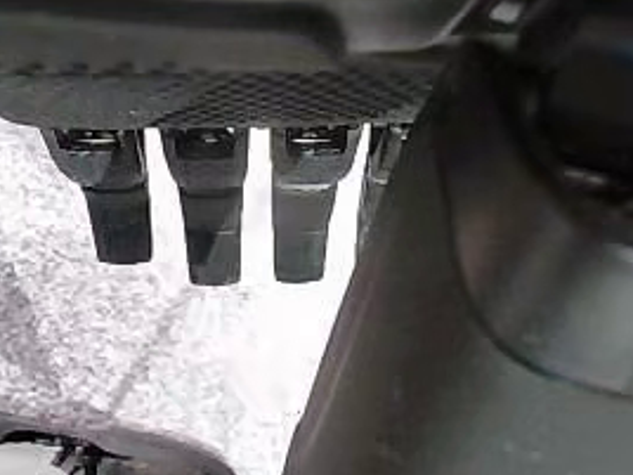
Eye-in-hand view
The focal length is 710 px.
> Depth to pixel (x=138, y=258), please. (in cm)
18.1 cm
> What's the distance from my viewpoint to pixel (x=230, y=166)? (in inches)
5.9 in
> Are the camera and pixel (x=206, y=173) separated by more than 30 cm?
Nope
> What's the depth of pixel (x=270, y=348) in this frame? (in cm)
48.3 cm
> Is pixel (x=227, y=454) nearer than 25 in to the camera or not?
Yep
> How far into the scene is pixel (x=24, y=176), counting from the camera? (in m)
0.464 m
